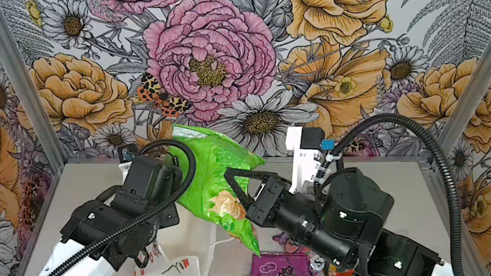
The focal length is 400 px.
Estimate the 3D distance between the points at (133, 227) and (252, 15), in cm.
67.3
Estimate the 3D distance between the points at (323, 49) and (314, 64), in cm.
4.6
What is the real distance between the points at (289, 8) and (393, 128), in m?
0.505
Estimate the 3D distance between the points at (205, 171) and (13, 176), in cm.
67.2
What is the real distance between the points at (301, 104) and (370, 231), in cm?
75.0
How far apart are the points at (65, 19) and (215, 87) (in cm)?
39.1
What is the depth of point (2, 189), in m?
0.967
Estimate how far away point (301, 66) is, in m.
1.029
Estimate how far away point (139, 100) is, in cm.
110.0
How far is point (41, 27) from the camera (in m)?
0.938
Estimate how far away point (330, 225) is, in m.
0.451
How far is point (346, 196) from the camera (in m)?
0.428
